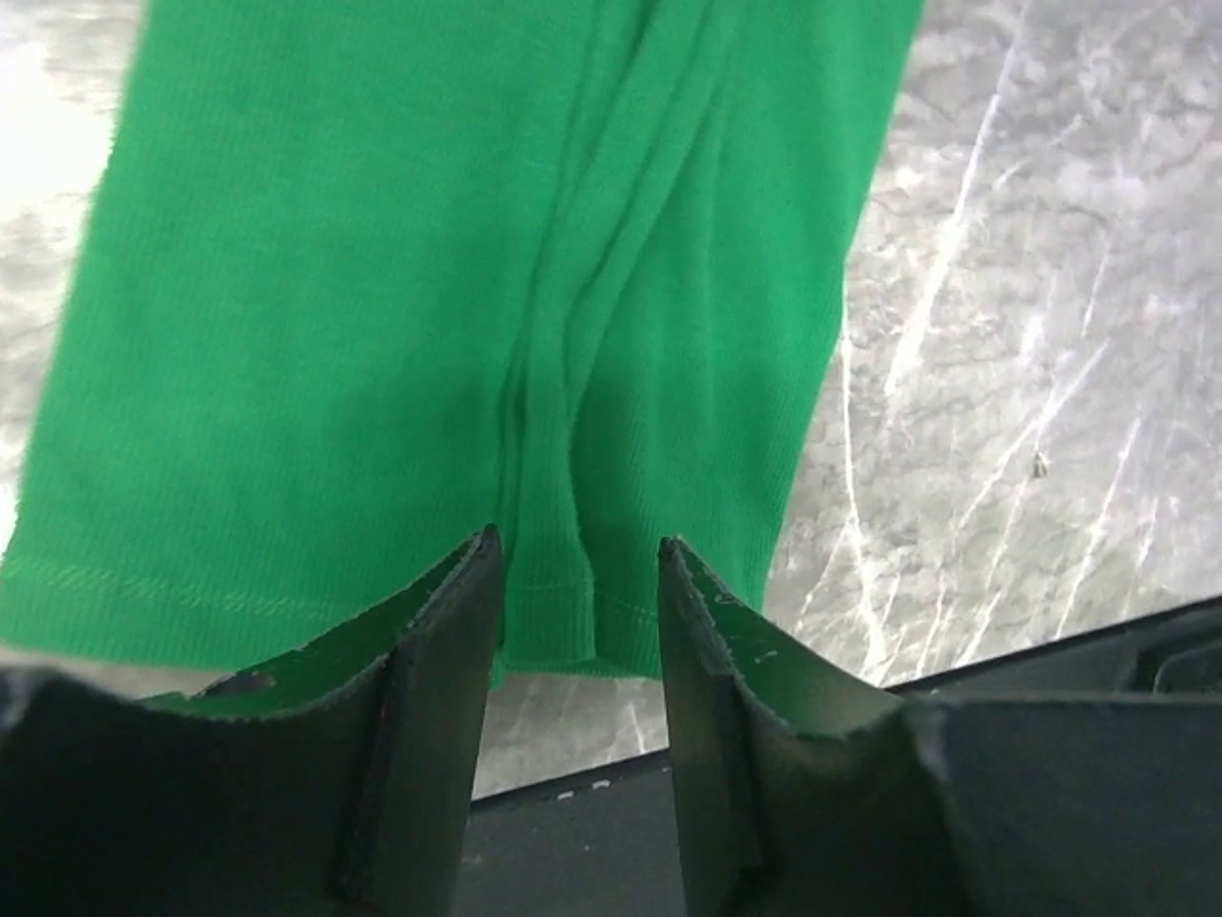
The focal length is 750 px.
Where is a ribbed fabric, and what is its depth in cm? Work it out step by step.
Location: (440, 268)
Edges: (64, 325), (835, 339)
Apparent span = sqrt((835 - 64)^2 + (339 - 325)^2) = 771 px
Real span ≈ 18.9 cm
Distance from the camera = focal length * real span / apparent span = 750 * 18.9 / 771 = 18.4 cm
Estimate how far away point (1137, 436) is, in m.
0.294
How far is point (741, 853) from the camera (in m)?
0.061
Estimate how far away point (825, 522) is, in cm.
23.6
